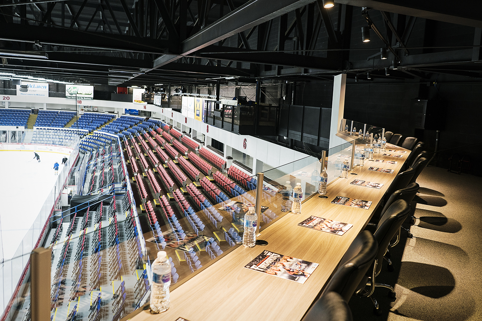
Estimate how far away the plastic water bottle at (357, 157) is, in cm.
616.4
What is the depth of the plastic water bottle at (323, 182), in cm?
413.7
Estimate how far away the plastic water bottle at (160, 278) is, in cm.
172.3
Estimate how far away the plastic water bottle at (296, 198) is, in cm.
342.2
